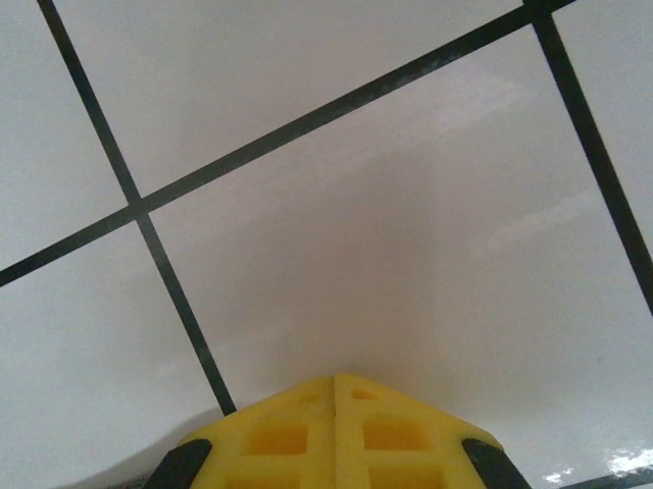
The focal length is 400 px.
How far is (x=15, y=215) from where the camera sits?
10.7 centimetres

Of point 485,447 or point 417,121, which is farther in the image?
point 417,121

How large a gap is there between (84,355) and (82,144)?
5.6 centimetres

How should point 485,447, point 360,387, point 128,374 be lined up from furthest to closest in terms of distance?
point 128,374, point 360,387, point 485,447

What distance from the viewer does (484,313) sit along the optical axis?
0.292 feet

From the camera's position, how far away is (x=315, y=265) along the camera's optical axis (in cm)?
9.4

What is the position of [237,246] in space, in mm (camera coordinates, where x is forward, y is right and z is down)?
(97, -21, -1)

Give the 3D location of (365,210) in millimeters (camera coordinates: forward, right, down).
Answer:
(91, 9, -9)

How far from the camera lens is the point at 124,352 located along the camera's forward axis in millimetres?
106

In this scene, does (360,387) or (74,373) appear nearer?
(360,387)

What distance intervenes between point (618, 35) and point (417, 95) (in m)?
0.04

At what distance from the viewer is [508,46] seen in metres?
0.08

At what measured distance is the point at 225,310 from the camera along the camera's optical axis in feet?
0.33

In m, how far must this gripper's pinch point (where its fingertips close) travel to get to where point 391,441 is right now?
0.02

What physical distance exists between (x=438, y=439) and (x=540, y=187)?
0.06 meters

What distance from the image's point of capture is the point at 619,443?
8.7 centimetres

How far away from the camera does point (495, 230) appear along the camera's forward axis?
8.7 cm

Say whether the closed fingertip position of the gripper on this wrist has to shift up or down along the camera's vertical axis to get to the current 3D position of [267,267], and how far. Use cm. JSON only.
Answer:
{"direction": "up", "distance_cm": 3.0}

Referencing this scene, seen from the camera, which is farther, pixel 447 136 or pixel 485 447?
pixel 447 136

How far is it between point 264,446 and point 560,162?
81mm

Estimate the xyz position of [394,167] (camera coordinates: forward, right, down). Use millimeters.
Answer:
(89, 15, -18)

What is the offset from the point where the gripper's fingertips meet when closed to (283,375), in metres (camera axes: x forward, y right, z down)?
(0.006, -0.013, -0.003)

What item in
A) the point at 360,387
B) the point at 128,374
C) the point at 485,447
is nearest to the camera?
the point at 485,447

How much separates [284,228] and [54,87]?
7.0cm

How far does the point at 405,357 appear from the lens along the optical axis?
0.09 metres

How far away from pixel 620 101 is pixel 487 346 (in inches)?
2.26

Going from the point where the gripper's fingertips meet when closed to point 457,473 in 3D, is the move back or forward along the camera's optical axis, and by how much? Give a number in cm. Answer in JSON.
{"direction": "back", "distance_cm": 3.8}
